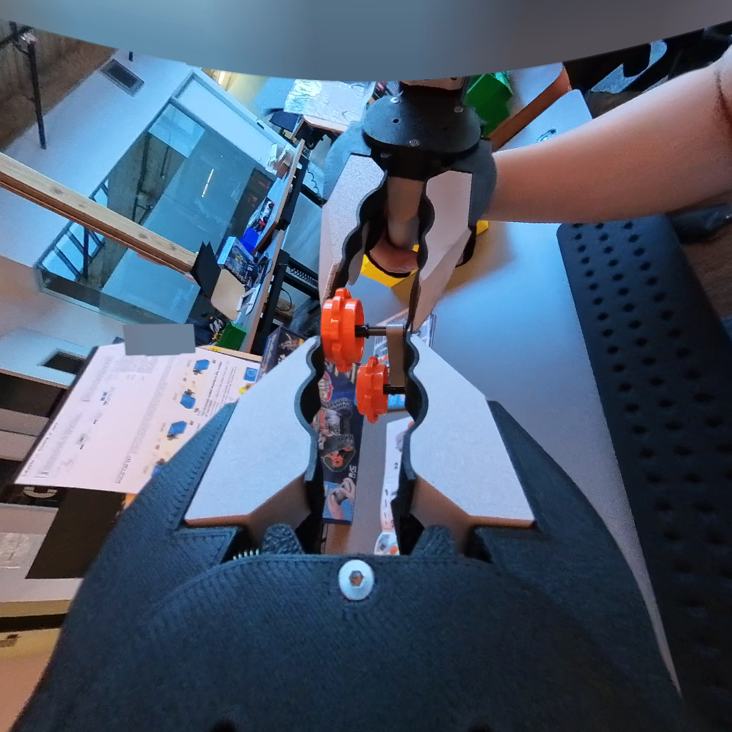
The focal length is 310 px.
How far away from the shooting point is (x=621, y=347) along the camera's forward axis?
1.038 feet

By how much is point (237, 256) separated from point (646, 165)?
2.556 m

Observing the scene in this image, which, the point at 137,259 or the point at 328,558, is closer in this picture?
the point at 328,558

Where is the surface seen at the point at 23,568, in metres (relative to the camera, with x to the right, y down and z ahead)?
(-3.392, 2.003, 3.041)

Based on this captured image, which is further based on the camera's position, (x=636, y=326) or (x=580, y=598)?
(x=636, y=326)

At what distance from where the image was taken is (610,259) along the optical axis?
0.357 metres

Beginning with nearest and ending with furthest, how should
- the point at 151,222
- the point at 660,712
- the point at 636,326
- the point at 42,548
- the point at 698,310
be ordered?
the point at 660,712 → the point at 698,310 → the point at 636,326 → the point at 42,548 → the point at 151,222

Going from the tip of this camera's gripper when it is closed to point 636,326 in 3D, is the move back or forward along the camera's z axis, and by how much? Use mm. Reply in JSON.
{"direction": "forward", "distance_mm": 161}

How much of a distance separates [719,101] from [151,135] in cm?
651.7

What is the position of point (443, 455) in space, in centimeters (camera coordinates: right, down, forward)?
(1.9, 2.2, 7.6)

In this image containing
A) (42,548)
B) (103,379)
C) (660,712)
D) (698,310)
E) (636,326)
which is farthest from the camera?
(42,548)

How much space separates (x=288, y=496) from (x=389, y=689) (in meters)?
0.037

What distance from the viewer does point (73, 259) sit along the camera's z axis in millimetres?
3672

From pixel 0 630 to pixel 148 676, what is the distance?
7877 mm

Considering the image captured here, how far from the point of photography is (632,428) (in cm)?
28.7

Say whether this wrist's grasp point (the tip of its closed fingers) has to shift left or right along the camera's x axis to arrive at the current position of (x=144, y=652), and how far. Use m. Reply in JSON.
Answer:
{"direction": "left", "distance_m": 0.030}

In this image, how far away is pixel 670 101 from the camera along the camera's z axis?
0.245 m

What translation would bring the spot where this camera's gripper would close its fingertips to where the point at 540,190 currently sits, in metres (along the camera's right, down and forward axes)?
(0.159, -0.145, 0.127)

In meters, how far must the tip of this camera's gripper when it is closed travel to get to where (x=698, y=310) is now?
0.333

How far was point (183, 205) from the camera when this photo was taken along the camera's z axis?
15.166 ft

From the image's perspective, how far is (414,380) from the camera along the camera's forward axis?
10.3 cm

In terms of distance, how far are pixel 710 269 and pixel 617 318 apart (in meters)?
0.912

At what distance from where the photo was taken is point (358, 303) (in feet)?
0.461

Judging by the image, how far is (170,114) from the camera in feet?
16.149

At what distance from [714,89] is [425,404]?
363 millimetres

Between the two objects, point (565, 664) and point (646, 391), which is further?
point (646, 391)

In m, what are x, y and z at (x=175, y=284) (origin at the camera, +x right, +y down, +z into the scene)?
(-2.577, -1.102, 4.157)
